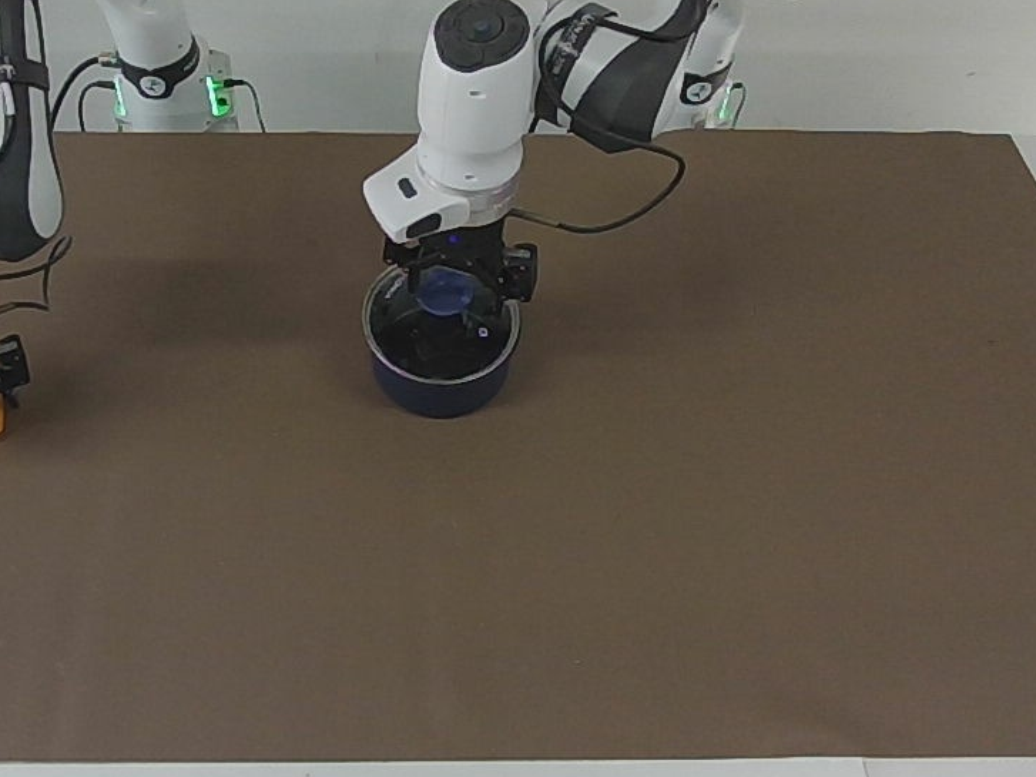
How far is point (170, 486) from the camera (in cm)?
92.5
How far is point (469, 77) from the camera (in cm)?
61.9
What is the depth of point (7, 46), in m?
0.734
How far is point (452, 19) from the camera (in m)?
0.628
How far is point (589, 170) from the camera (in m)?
1.209
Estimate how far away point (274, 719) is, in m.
0.794
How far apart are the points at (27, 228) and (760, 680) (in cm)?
77.8
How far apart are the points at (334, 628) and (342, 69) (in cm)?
138.3
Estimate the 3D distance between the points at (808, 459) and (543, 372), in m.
0.298
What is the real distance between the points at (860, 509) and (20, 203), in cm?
87.6
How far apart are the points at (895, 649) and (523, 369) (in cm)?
45.3
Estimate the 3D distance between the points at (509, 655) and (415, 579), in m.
0.114
